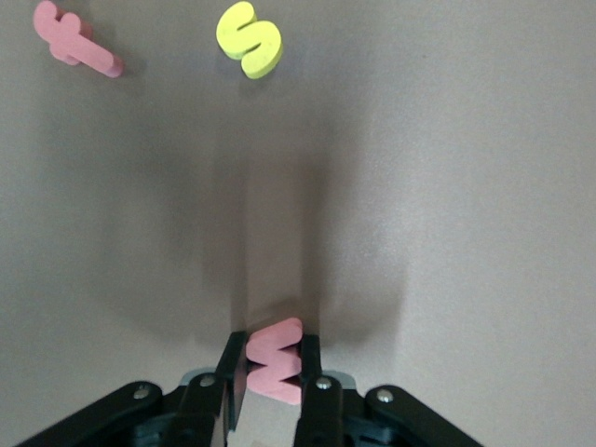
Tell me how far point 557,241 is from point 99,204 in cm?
19.4

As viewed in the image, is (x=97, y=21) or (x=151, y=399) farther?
(x=97, y=21)

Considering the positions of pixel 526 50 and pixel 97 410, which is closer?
pixel 97 410

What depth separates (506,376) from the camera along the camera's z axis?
0.160m

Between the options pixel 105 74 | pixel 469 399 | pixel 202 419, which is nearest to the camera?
pixel 202 419

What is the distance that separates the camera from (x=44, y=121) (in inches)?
5.70

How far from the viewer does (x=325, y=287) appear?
154 mm

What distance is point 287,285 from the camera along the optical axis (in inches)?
6.06

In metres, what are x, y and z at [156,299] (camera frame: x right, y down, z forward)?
(-0.062, 0.032, 0.154)

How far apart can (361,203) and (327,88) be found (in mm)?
49

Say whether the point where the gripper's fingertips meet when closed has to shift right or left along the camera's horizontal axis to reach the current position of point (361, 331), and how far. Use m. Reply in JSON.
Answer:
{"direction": "right", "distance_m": 0.038}

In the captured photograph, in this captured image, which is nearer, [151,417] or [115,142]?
[151,417]

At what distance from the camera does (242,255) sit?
0.152 metres

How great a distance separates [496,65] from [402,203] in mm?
66

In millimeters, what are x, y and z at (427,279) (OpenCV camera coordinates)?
(55, 24, 154)

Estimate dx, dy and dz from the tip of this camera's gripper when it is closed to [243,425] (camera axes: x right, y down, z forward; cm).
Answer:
(-1.5, 3.1, -0.1)

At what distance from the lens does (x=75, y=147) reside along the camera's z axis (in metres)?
0.146

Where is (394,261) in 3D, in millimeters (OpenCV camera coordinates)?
(40, 15, 153)

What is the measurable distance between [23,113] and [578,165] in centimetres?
22.9

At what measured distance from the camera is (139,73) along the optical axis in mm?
143

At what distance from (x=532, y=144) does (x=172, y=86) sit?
148mm

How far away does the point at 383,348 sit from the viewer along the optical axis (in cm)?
15.8

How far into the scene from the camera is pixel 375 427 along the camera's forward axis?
0.104 metres

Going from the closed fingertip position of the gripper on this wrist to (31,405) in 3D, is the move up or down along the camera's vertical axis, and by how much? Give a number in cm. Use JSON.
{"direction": "down", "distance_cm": 2.1}

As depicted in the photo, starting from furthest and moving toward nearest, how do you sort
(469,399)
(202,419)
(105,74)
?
(469,399), (105,74), (202,419)

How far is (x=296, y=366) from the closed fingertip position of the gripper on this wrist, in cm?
1.9

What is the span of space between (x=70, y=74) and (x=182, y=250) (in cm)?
8.4
